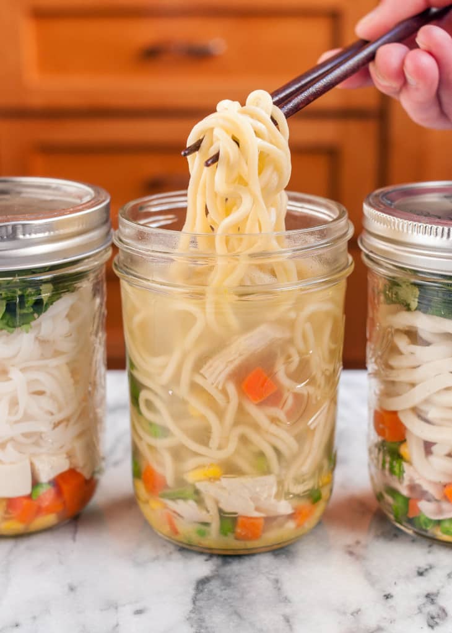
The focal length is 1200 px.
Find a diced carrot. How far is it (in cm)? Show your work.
Location: (72, 490)
Opposite edges: (69, 469), (75, 514)
Apparent size = sqrt((75 - 69)^2 + (514 - 469)^2) = 45 px
Real size: about 1.8 cm
Distance = focal length * real size / apparent size = 1200 * 1.8 / 45 = 48.0 cm
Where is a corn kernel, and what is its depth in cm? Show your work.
Location: (204, 473)
Opposite edges: (184, 477), (221, 469)
Apparent size = sqrt((221 - 184)^2 + (477 - 469)^2) = 38 px
Real size: about 1.4 cm
Distance = focal length * real size / apparent size = 1200 * 1.4 / 38 = 44.2 cm
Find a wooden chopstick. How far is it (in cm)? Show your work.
Location: (358, 61)
Opposite edges: (282, 111), (451, 4)
Apparent size = sqrt((451 - 282)^2 + (111 - 4)^2) = 200 px
Real size: about 8.0 cm
Distance = focal length * real size / apparent size = 1200 * 8.0 / 200 = 48.0 cm
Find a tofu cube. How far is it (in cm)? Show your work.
Location: (49, 466)
Opposite edges: (32, 471), (68, 459)
Apparent size = sqrt((68 - 32)^2 + (471 - 459)^2) = 38 px
Real size: about 1.5 cm
Distance = focal length * real size / apparent size = 1200 * 1.5 / 38 = 47.4 cm
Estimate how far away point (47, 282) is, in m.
0.45
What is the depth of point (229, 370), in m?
0.43
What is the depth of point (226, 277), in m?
0.43
